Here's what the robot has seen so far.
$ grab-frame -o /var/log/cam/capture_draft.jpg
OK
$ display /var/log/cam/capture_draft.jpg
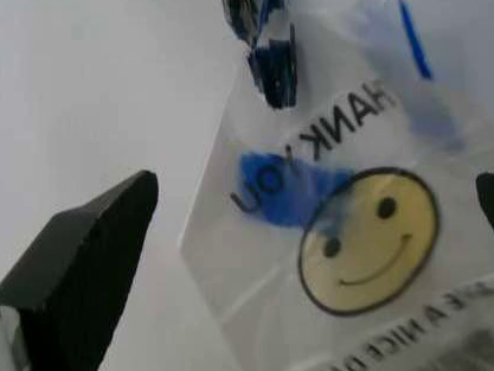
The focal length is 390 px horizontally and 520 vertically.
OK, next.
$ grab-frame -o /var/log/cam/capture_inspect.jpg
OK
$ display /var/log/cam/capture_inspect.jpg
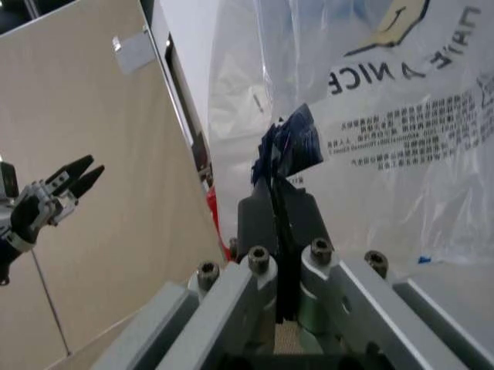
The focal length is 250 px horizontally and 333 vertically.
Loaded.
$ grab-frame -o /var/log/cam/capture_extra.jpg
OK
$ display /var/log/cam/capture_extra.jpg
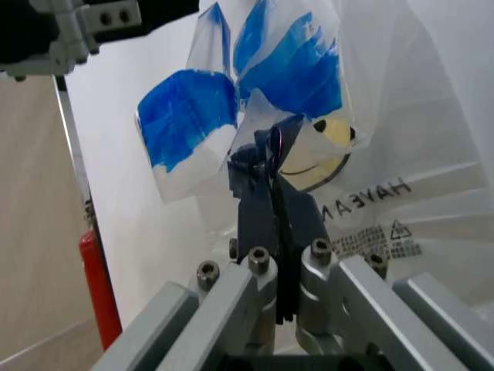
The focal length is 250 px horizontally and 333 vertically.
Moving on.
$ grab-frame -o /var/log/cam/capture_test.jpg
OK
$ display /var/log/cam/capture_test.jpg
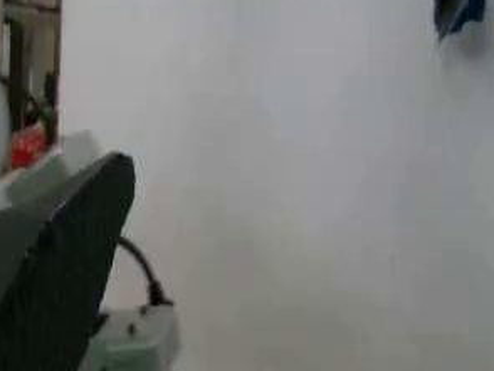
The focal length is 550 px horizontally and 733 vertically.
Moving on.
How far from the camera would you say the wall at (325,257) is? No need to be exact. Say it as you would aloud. Five hundred eighty-nine millimetres.
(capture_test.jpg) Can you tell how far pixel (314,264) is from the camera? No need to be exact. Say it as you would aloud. Five hundred ninety-nine millimetres.
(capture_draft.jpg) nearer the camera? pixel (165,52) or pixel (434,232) Pixel (434,232).
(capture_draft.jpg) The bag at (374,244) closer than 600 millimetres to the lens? Yes.
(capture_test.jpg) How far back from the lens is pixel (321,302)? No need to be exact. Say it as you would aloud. Five hundred ninety-three millimetres.
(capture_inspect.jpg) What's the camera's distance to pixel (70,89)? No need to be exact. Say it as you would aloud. One thousand nine hundred seventy-three millimetres.
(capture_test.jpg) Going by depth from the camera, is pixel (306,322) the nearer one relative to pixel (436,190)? No.
